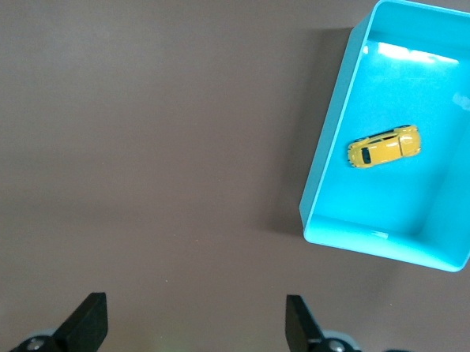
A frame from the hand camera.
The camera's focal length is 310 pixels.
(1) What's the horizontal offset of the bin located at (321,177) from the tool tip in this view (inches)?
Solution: 6.1 inches right
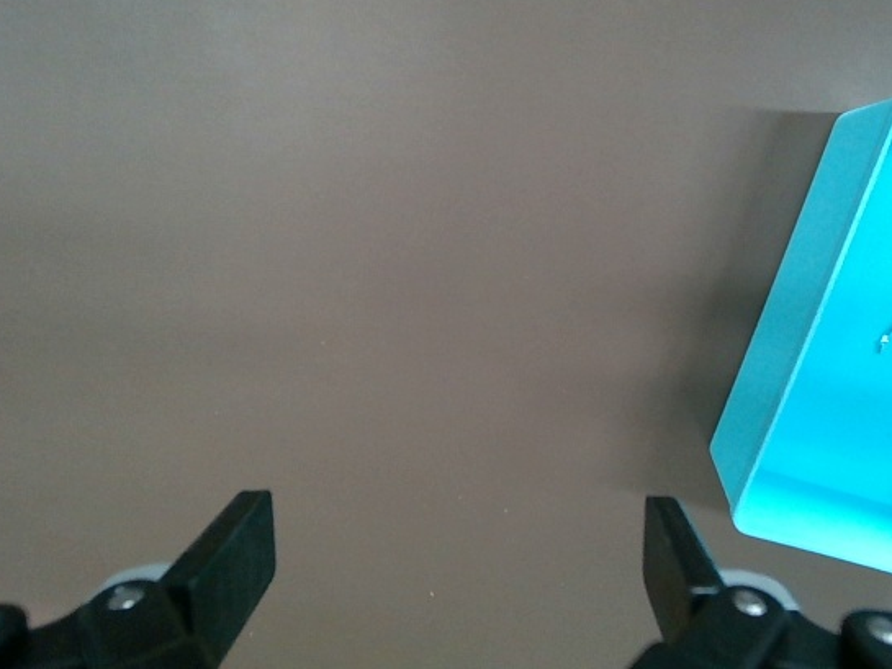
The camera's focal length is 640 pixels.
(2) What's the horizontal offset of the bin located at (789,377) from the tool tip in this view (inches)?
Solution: 8.3 inches right
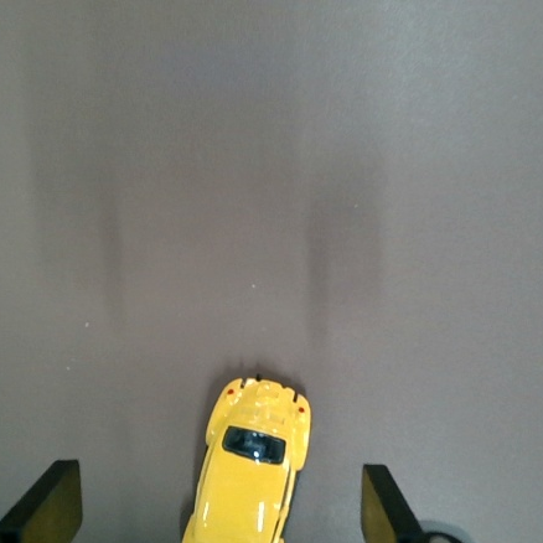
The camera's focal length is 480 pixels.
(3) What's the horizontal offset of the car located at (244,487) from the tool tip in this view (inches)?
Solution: 0.2 inches right
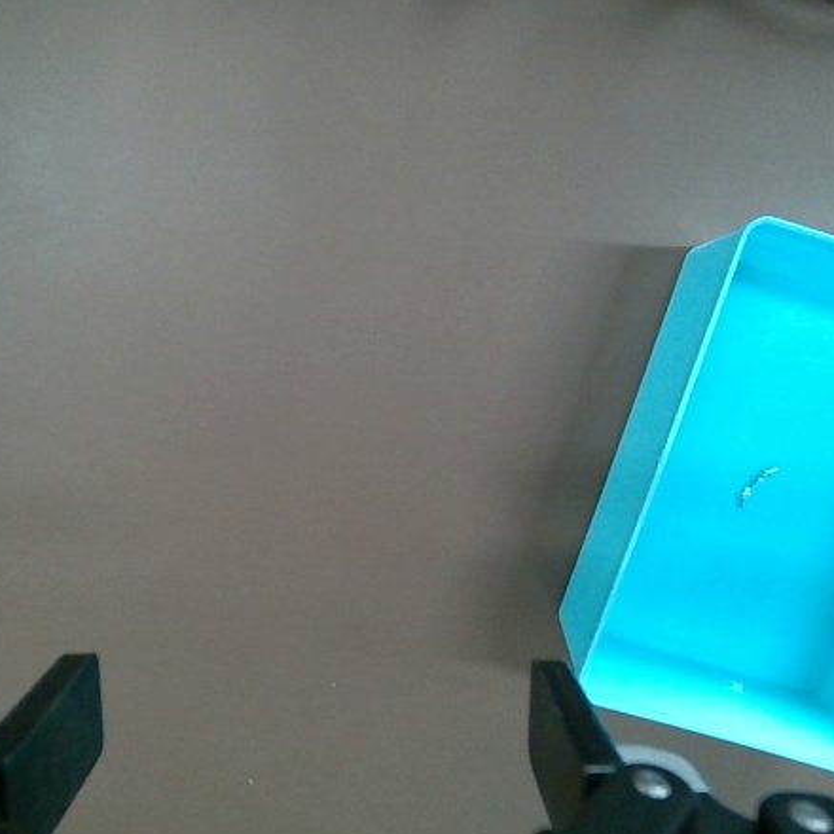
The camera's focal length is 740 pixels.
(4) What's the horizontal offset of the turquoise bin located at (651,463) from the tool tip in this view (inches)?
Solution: 7.7 inches right
